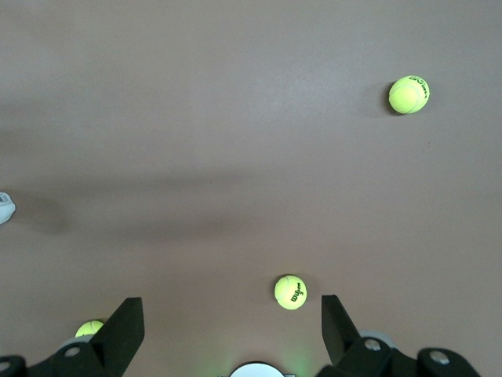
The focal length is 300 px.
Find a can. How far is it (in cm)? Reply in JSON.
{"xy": [4, 207], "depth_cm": 62.1}
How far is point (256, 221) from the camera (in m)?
0.648
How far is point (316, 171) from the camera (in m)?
0.622
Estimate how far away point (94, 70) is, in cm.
58.9
